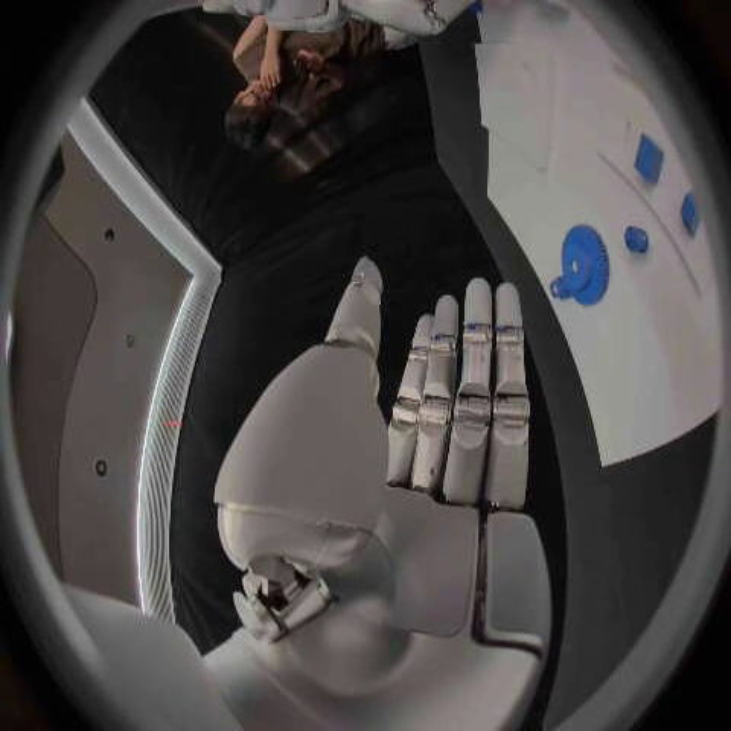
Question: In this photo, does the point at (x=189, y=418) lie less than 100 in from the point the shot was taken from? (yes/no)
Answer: Yes.

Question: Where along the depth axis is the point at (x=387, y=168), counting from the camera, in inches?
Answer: That's 38.7 in.

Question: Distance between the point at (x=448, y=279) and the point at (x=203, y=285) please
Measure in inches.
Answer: ~71.9 in

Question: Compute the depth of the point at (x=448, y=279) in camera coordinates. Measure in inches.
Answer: 28.2 in, roughly.

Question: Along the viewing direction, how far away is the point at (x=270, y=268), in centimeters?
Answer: Its depth is about 117.8 cm.

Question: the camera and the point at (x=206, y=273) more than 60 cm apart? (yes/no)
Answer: Yes.

